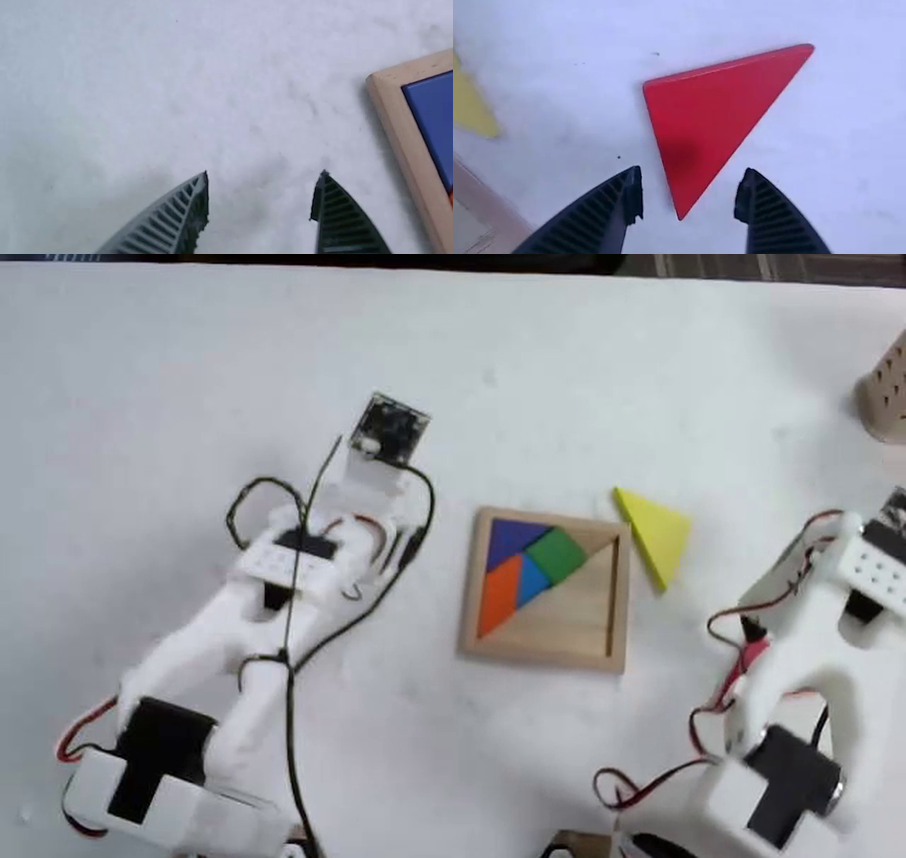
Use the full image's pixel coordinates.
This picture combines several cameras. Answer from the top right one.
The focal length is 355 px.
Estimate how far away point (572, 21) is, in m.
0.143
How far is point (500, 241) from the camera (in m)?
0.191
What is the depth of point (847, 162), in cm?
16.4
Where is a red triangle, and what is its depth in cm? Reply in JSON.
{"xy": [716, 113], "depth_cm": 15.4}
